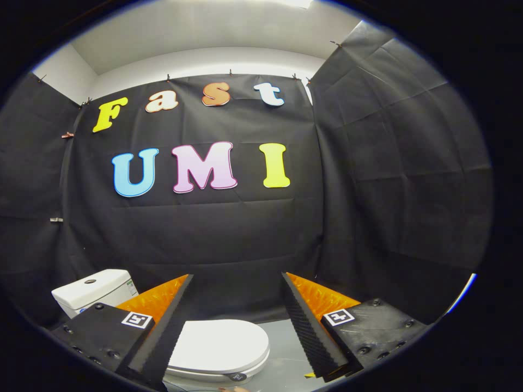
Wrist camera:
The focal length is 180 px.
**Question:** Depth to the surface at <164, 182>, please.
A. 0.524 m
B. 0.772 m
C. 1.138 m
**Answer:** B. 0.772 m

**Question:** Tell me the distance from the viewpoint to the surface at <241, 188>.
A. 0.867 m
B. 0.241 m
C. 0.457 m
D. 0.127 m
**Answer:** A. 0.867 m

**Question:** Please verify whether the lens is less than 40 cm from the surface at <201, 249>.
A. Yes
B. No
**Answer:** B. No

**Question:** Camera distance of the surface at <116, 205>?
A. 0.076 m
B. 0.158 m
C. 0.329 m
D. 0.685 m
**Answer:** D. 0.685 m

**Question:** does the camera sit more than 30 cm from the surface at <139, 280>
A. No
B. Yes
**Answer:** B. Yes

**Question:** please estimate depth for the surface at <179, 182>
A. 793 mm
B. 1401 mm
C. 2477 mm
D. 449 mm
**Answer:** A. 793 mm

